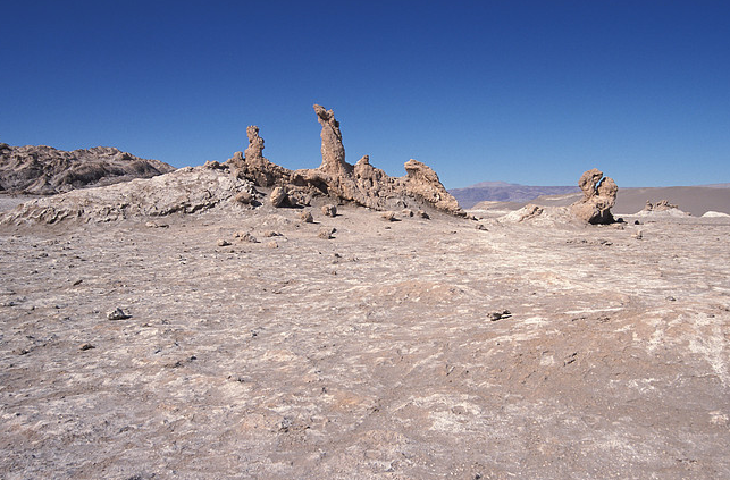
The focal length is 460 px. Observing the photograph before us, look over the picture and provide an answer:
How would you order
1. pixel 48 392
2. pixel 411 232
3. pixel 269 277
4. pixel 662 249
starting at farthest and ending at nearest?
1. pixel 411 232
2. pixel 662 249
3. pixel 269 277
4. pixel 48 392

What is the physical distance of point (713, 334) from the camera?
3.52 metres

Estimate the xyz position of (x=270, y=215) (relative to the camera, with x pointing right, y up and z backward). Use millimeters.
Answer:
(-2658, 702, -12895)

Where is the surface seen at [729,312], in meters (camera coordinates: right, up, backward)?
(2.99, -0.60, -3.86)

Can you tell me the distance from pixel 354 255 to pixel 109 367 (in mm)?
5822

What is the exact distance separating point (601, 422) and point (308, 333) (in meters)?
2.76

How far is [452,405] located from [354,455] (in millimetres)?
828

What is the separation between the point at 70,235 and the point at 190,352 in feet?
30.0

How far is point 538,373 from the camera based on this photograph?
3.37 metres

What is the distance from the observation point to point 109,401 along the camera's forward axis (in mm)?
3213

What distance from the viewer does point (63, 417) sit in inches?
117

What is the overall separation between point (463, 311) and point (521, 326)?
973mm

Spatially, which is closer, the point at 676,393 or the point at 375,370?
the point at 676,393

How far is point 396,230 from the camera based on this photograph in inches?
499

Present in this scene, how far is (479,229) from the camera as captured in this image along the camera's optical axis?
13.9 metres

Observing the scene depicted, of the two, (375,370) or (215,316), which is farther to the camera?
(215,316)

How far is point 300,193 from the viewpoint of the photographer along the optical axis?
1528 cm

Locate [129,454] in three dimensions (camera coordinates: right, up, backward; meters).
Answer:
(-1.31, -1.20, -2.54)

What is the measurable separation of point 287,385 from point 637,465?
2.24 meters

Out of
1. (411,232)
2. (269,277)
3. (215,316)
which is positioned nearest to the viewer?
(215,316)

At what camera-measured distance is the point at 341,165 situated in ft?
50.9

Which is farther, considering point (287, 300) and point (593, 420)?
point (287, 300)

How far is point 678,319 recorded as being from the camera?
373cm
